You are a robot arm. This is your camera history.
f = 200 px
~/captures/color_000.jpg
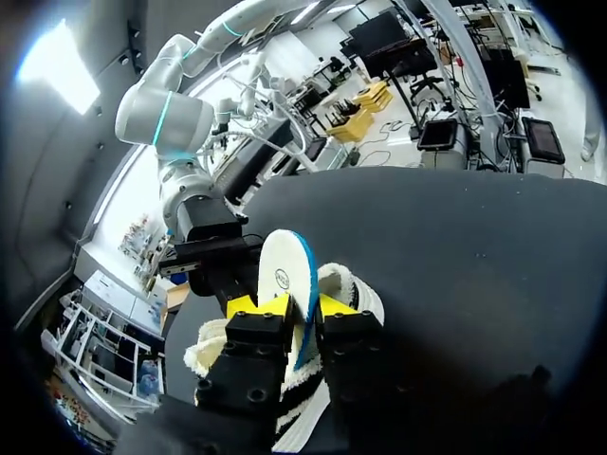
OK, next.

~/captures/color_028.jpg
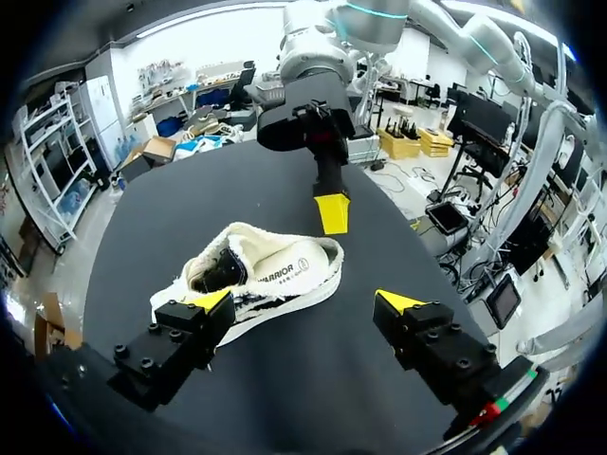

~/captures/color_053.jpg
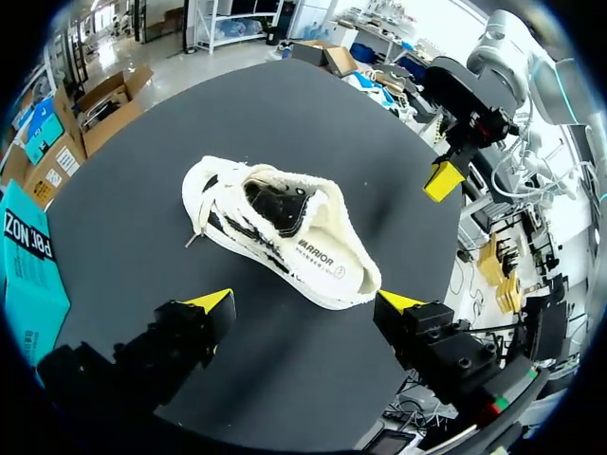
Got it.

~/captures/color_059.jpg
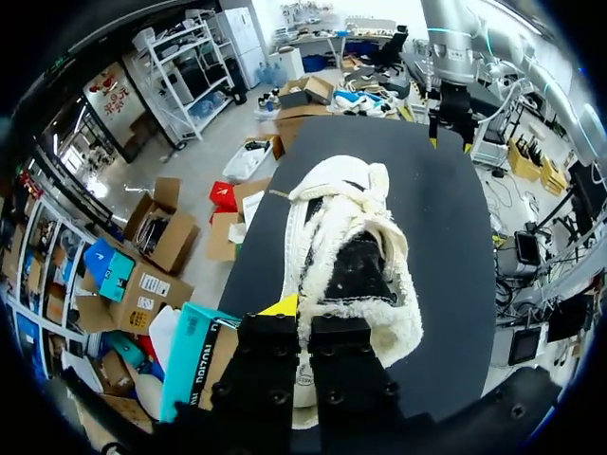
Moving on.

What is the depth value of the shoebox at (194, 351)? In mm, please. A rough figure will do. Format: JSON {"estimate_mm": 316}
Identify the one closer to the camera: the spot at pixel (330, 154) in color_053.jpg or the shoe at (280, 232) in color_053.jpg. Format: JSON {"estimate": "shoe at (280, 232) in color_053.jpg"}
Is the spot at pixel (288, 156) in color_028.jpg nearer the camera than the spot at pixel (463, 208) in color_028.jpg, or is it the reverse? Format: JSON {"estimate": "spot at pixel (288, 156) in color_028.jpg"}
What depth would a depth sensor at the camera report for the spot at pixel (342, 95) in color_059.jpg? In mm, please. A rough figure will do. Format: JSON {"estimate_mm": 1198}
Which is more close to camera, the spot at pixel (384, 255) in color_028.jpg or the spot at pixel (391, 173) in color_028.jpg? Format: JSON {"estimate": "spot at pixel (384, 255) in color_028.jpg"}
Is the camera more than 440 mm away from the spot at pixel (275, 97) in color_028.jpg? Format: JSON {"estimate": true}
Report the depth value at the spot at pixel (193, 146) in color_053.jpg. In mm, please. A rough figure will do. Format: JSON {"estimate_mm": 272}
